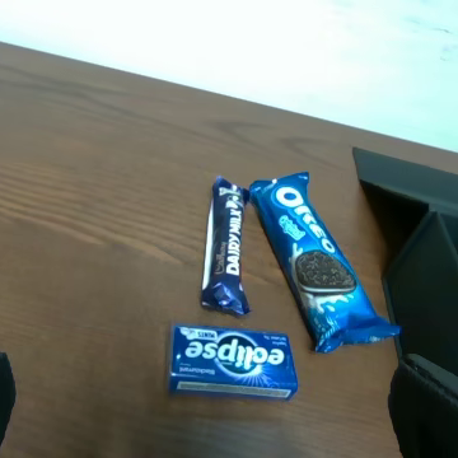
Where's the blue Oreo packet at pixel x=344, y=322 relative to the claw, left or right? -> Right.
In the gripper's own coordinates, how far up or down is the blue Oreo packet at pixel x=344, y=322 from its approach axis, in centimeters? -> Down: 10.2 cm.
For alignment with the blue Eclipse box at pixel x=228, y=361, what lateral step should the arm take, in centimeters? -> Right: 1.8 cm.
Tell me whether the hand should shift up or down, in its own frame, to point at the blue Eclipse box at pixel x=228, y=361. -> Down.
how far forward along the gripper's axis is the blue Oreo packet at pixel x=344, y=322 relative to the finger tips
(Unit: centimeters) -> Approximately 14.5 cm.
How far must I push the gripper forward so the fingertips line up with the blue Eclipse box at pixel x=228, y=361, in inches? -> Approximately 4.5 in.
